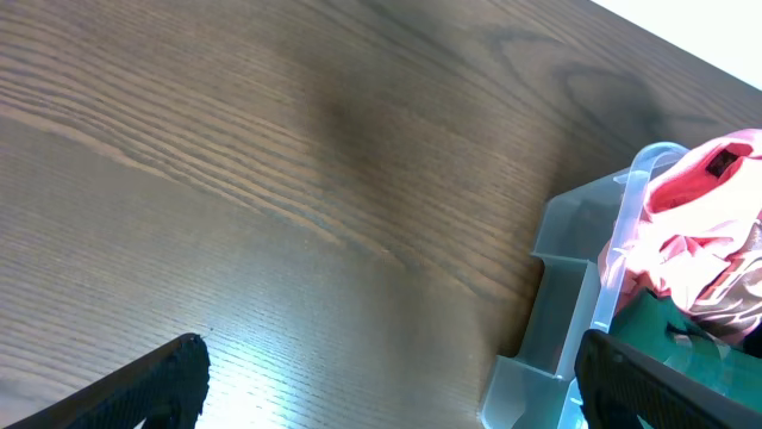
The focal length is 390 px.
The planar move that aligns the end effector with the container seen at (532, 399) is 12.2 cm to the right and 19.9 cm down.
Distance from the fingertips to the pink garment seen at (703, 207): 25.5 cm.
The approach depth from the fingertips to the container seen at (532, 399) is about 14.3 cm.
